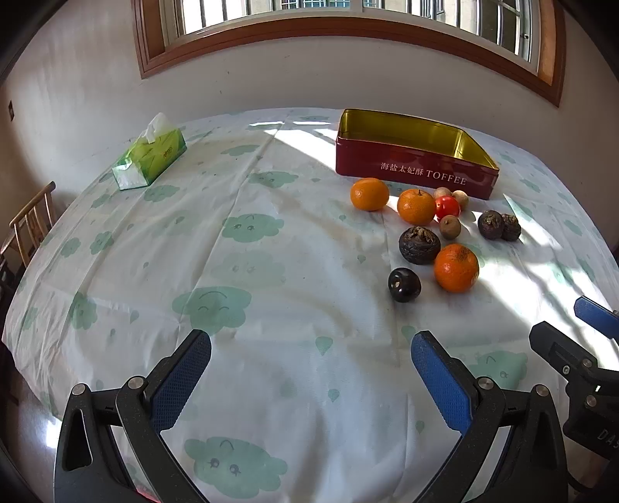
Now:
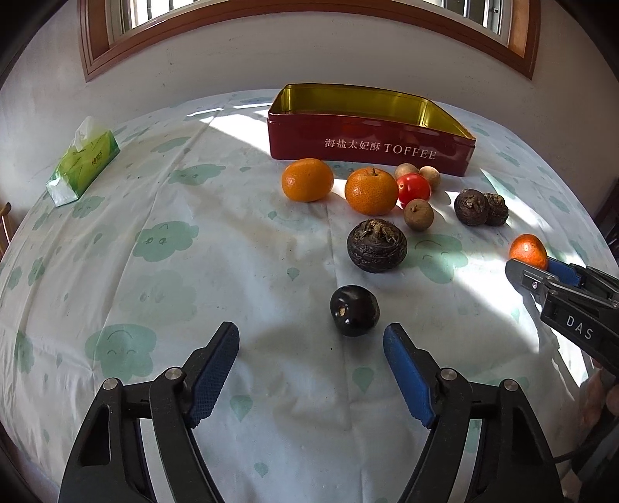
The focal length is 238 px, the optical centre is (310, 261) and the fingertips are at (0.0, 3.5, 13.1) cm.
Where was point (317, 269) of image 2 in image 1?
[377, 258]
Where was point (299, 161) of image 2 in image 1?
[365, 179]
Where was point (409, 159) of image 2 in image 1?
[445, 183]
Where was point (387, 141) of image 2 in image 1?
[428, 168]
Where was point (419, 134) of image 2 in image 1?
[454, 164]
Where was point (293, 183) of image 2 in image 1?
[360, 196]
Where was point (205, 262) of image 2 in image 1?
[291, 247]
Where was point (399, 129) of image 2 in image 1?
[438, 159]
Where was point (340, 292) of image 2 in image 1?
[395, 271]
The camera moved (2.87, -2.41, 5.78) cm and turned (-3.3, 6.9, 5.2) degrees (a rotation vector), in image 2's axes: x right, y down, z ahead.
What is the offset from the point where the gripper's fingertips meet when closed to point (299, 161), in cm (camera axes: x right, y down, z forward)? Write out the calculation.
Match in image 1: (365, 179)
Lens distortion: too large to triangulate
Depth ~ 17.4 cm
Right of the camera ~ -0.9 cm
Down from the camera ~ -7.8 cm
From the fingertips = (right, down, depth) - fingertips = (-0.9, -7.8, 17.4) - (0.0, 3.5, 13.1) = (-0.9, -11.3, 4.3) cm
Between the fingers? no
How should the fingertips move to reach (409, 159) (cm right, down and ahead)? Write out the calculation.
Match in image 1: (445, 183)
Lens distortion: too large to triangulate
Depth ~ 21.9 cm
Right of the camera ~ 10.4 cm
Down from the camera ~ -10.8 cm
From the fingertips = (right, down, depth) - fingertips = (10.4, -10.8, 21.9) - (0.0, 3.5, 13.1) = (10.4, -14.3, 8.8) cm
Between the fingers? no
